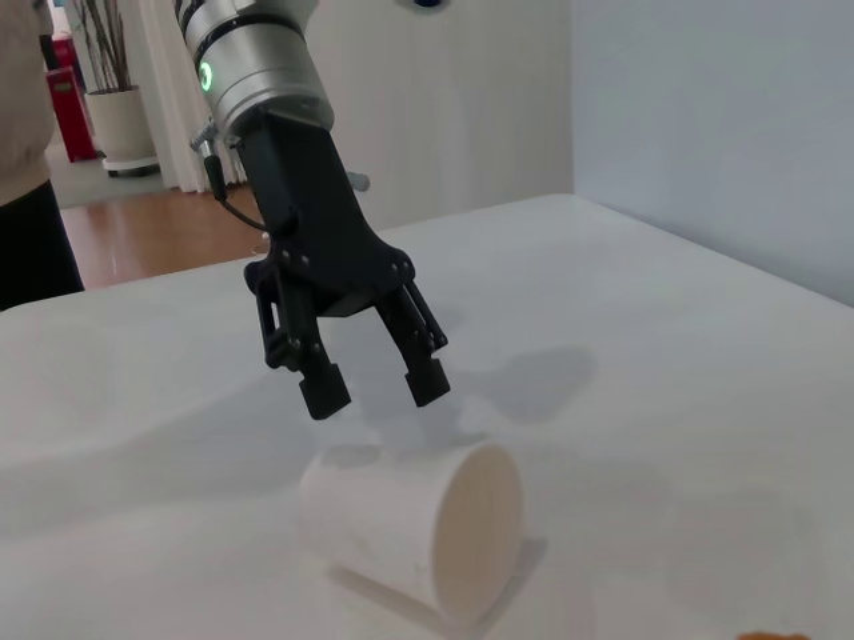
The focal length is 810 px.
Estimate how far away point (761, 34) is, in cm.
58.8
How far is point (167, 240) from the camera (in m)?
2.949
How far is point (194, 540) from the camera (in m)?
0.408
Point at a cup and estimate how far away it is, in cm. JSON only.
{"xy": [415, 527], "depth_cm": 31.4}
